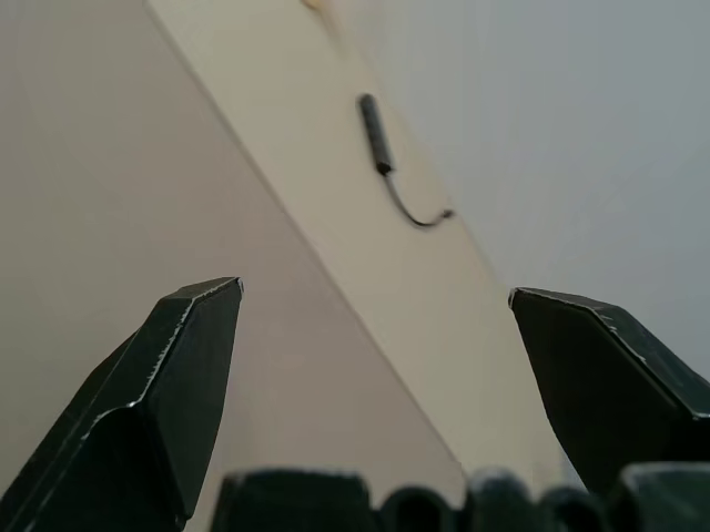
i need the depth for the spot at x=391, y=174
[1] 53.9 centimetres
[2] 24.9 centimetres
1
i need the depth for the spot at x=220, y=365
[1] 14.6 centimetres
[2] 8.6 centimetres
2
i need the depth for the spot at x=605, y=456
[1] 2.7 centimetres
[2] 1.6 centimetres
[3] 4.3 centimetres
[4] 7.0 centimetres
4
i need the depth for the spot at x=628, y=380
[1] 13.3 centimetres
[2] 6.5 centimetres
2
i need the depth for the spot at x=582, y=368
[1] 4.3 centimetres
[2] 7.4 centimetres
2
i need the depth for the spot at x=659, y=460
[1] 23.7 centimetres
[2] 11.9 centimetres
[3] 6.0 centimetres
3
